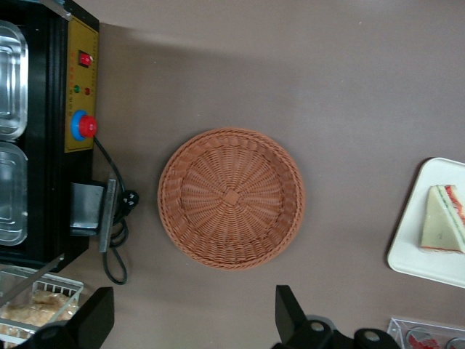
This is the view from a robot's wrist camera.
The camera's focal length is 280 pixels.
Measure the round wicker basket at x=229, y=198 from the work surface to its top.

2.1 inches.

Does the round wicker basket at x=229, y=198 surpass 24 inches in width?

No.

